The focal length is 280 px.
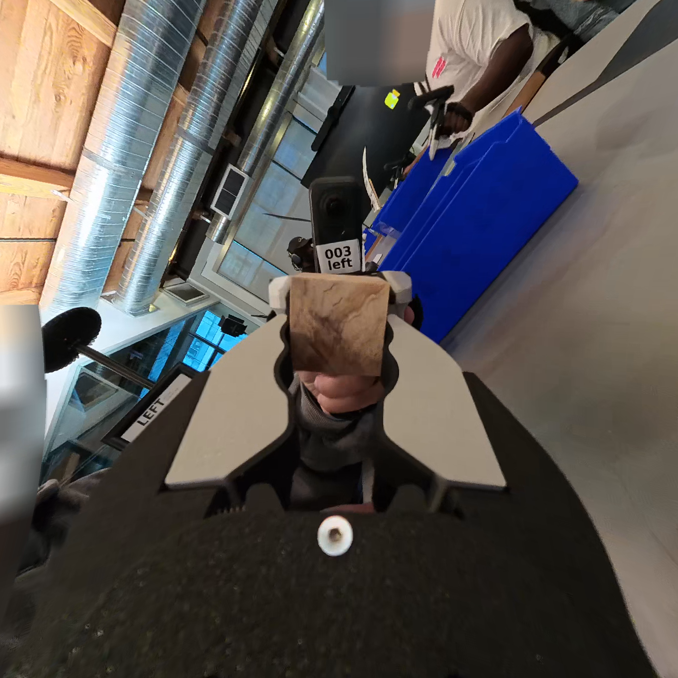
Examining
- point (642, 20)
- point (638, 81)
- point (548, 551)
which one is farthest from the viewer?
point (642, 20)

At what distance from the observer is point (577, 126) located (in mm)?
378

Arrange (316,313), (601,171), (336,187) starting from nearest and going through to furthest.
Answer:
(316,313) → (336,187) → (601,171)

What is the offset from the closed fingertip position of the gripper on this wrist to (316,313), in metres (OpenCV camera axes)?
(-0.008, 0.000, -0.031)

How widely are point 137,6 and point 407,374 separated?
10.619 ft

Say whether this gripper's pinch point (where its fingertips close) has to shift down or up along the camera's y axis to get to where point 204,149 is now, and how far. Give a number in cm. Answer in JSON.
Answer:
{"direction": "up", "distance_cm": 199.0}

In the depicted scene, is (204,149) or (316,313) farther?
(204,149)

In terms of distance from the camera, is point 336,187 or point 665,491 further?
point 336,187

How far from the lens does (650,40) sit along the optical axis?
0.336 metres

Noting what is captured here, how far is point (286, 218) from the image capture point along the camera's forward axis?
4807 mm

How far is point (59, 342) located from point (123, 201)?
5.880 feet

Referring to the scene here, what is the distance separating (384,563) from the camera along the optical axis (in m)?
0.046

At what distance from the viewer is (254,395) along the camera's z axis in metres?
0.083

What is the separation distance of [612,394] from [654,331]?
4.3 cm

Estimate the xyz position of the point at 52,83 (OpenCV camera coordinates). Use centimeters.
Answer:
(-220.4, -196.3, 218.6)

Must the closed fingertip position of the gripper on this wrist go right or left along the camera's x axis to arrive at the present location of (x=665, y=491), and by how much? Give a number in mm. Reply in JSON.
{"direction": "right", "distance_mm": 142}

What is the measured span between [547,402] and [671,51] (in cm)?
40.1

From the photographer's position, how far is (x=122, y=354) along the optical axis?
3.981 metres

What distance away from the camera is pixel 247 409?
0.078 meters

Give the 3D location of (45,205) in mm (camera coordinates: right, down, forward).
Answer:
(-2748, -1248, 2662)

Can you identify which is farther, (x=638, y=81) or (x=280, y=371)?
(x=638, y=81)

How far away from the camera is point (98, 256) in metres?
2.696

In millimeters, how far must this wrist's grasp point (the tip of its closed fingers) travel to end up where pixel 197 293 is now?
5514

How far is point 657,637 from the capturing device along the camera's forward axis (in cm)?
10.4

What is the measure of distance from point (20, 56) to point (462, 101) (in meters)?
3.015

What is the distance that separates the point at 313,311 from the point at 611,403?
17.7 centimetres

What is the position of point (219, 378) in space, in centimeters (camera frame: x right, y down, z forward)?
(-3.7, 1.2, 8.8)
